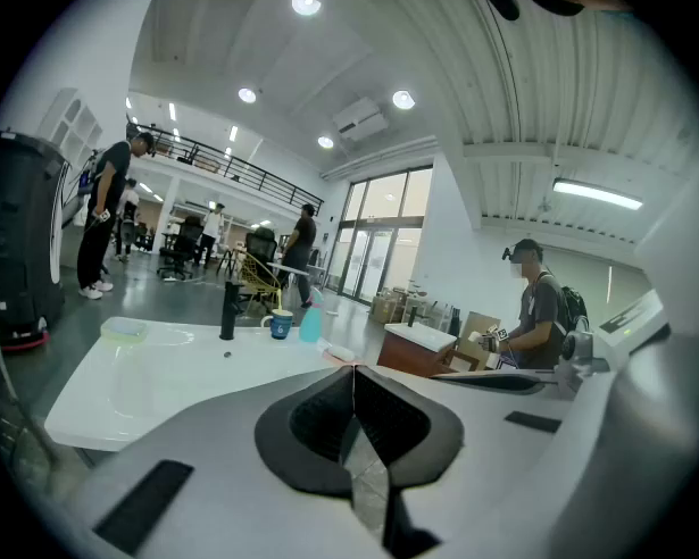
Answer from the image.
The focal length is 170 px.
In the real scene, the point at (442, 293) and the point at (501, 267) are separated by one hundred twenty-four centimetres, point to point.
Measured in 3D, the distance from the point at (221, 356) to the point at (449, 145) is two hundred thirty-four centimetres.
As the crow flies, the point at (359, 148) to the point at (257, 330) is six hundred twenty-five centimetres.
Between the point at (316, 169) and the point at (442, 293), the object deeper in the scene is the point at (316, 169).
